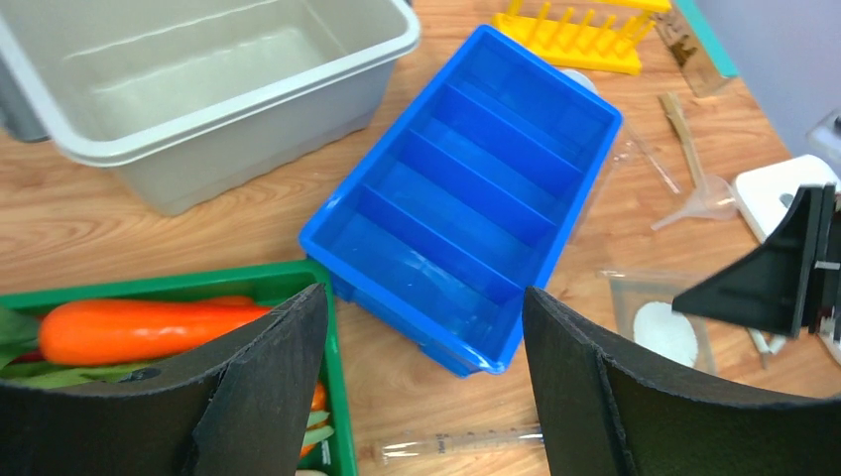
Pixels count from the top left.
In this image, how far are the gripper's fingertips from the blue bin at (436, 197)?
13.3 in

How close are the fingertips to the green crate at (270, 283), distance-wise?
9.7 in

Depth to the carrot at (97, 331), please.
11.2 in

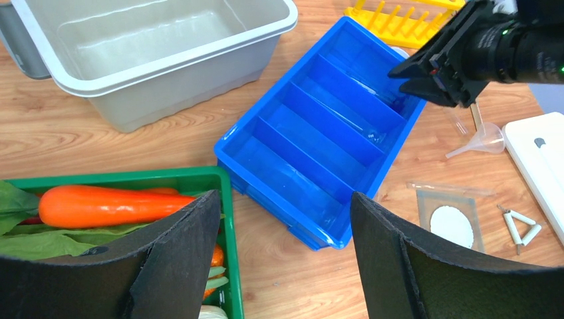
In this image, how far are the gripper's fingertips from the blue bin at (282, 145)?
10.7 in

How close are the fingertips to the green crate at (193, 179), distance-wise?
9.5 in

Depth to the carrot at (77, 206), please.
11.3 in

